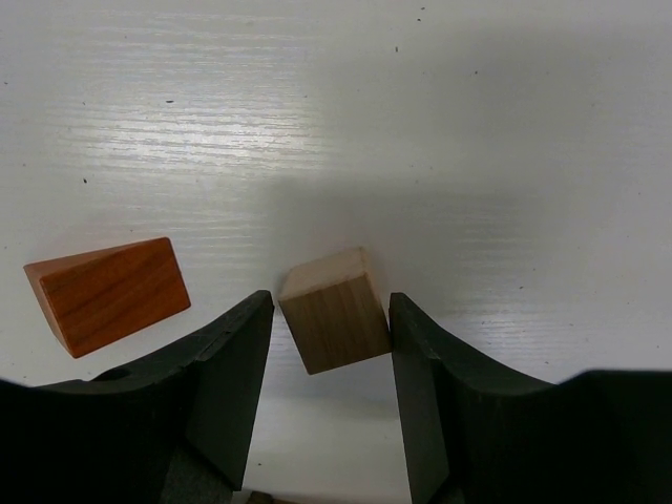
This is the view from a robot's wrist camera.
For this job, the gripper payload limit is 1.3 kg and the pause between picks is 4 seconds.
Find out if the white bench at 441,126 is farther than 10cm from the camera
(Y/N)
Y
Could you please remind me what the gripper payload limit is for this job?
The gripper payload limit for this job is 1.3 kg.
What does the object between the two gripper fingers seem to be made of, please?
Light-coloured wood
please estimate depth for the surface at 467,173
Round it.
15cm
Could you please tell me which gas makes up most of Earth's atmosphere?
Nitrogen
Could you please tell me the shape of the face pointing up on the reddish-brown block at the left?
Roughly rectangular
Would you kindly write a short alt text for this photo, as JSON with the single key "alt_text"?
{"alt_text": "Two black gripper fingers on either side of a pale wooden block, with a reddish-brown block nearby on a white surface."}
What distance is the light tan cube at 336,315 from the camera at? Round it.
13cm
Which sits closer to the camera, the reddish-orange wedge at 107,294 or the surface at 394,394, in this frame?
The reddish-orange wedge at 107,294
